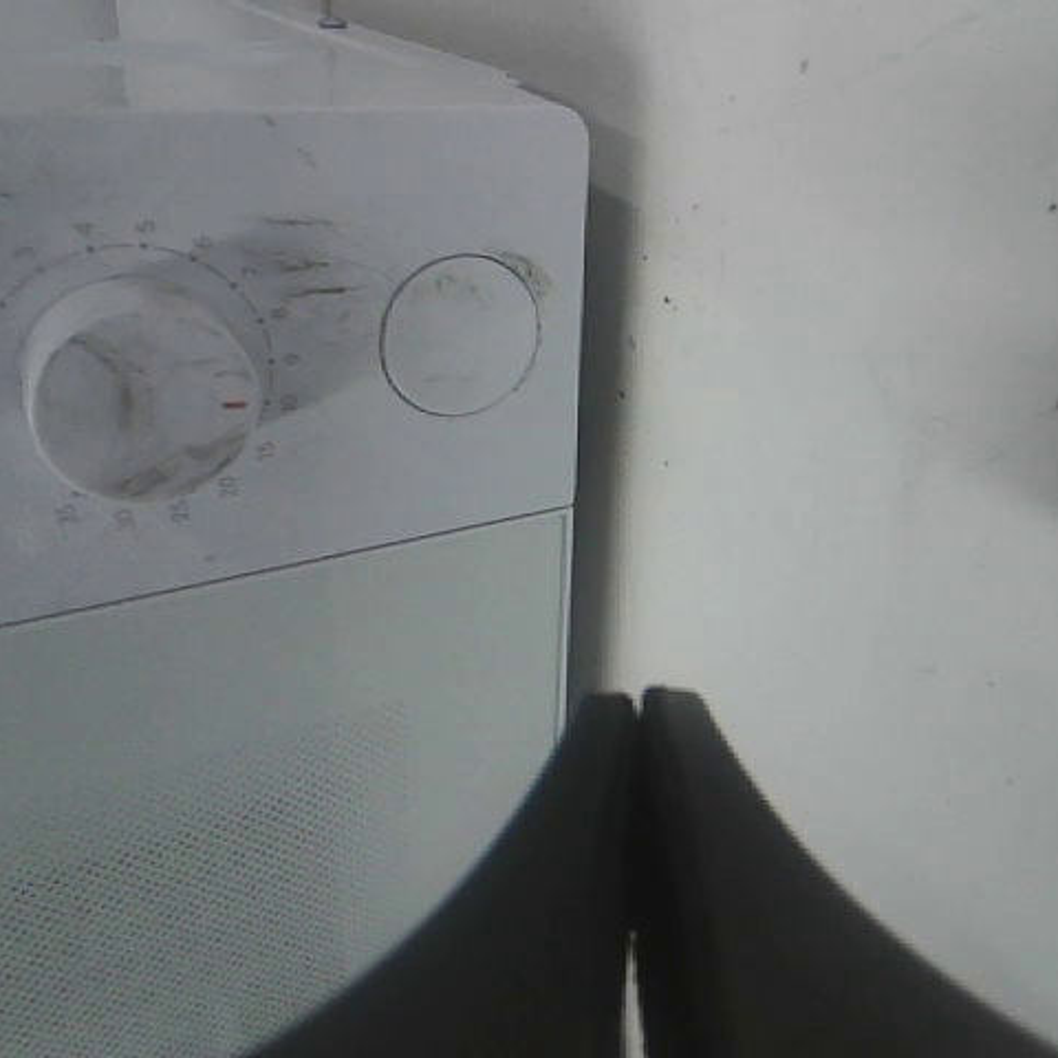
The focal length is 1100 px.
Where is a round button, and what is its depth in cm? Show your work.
Position in the image: (459, 336)
Opposite edges: (460, 254), (460, 415)
Span in the image = 415 - 254 = 161 px
Physical span ~ 3.5 cm
Distance from the camera = focal length * physical span / span in the image = 1100 * 3.5 / 161 = 23.9 cm
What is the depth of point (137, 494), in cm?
19.5
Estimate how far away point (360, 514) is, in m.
0.238
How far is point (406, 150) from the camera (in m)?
0.212
